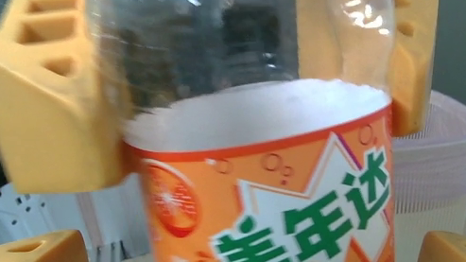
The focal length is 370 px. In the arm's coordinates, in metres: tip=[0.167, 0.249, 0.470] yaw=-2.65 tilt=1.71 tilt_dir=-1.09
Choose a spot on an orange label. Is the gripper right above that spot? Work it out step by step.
Orange label: pixel (270, 238)
Going straight down, the gripper lands at: (251, 248)
Offset right in the picture ≈ 0.005 m
Offset up in the picture ≈ -0.020 m (measured in the arm's xy plane; from this camera angle, the point appears above the landing spot)
Picture right, in the arm's axes = (cos(yaw), sin(yaw)) = (cos(-2.65), sin(-2.65)) = (-0.882, -0.472)
Picture up, in the arm's axes = (-sin(yaw), cos(yaw)) = (0.472, -0.882)
Move = offset right × picture right + offset up × picture up = 0.005 × (-0.882, -0.472) + (-0.020) × (0.472, -0.882) = (-0.014, 0.015) m
Goal = tip + move = (0.167, 0.249) + (-0.014, 0.015) = (0.153, 0.264) m
Distance to move = √((-0.014)² + 0.015²) = 0.021 m
Lined up (within 0.02 m)? 0.021 ≥ 0.02, so no
